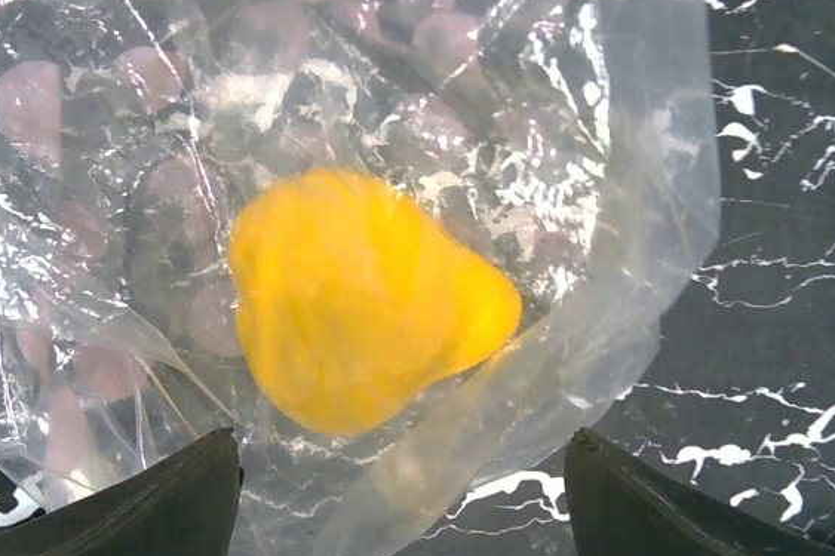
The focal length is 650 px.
17cm wide hole, the yellow lemon pass or not
Write 1 for yes and 0 for no.
1
